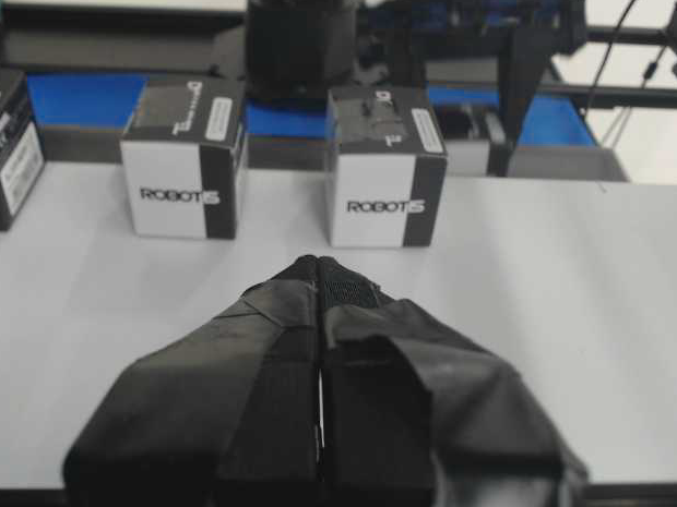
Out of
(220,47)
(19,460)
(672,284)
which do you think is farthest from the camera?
(220,47)

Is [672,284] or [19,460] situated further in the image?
[672,284]

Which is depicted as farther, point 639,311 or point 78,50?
point 78,50

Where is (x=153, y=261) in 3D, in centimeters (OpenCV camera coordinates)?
(-8.7, 0.4, 32.4)

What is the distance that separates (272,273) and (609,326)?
15.4cm

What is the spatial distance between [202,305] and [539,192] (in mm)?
198

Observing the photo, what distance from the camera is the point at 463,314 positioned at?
31.0cm

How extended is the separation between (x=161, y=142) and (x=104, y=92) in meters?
0.487

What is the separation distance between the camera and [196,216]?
32.7 centimetres

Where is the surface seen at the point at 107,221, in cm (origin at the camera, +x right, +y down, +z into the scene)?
(-11.5, -1.6, 34.3)

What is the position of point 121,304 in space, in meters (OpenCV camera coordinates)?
(-0.095, 0.022, 0.302)

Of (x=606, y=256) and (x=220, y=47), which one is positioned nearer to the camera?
(x=606, y=256)

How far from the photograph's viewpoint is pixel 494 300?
318mm

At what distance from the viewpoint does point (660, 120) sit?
1669 mm

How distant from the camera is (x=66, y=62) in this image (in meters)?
0.780

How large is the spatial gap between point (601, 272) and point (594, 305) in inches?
1.00

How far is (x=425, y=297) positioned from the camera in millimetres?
317

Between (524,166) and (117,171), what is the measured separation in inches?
14.20

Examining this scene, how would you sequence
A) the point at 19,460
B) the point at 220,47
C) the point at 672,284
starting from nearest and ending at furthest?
the point at 19,460 → the point at 672,284 → the point at 220,47

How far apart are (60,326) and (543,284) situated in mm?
217

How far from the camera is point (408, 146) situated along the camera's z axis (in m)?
0.308

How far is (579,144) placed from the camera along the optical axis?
0.738 metres

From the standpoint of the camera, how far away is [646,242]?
14.06 inches
